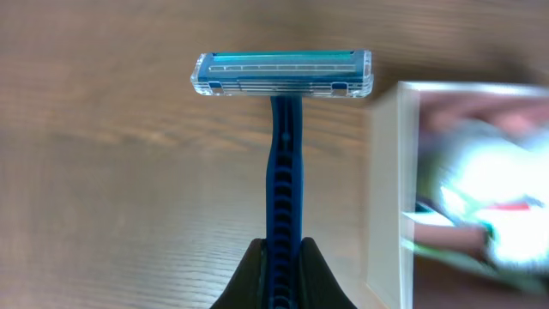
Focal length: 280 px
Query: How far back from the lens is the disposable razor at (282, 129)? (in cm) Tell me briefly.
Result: Estimated at 8.1 centimetres.
